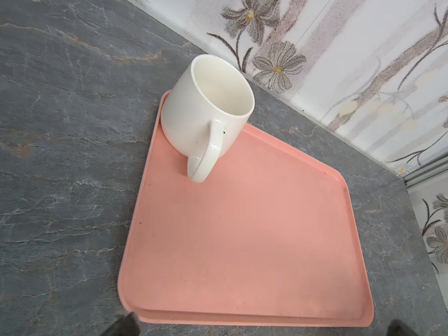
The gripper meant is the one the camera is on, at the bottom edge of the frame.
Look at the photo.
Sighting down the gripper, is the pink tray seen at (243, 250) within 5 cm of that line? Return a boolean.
false
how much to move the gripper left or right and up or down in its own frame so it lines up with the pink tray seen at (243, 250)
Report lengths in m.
Move the gripper 0.018 m left and 0.117 m down.
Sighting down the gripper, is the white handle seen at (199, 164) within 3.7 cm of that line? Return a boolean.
false
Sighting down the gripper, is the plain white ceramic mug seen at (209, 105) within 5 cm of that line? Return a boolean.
false
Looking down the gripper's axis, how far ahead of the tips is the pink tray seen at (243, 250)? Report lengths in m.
That'd be 0.182 m.
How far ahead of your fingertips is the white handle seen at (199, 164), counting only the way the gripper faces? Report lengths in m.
0.185 m forward.
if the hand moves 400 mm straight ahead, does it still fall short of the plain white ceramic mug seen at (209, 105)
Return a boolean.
false
